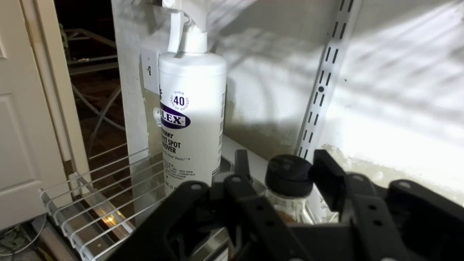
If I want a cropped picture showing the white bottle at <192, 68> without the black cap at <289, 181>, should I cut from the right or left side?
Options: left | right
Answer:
right
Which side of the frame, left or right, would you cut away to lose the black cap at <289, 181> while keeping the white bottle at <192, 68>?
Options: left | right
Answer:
right
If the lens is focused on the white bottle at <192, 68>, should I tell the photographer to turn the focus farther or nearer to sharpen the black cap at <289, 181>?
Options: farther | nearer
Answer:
nearer
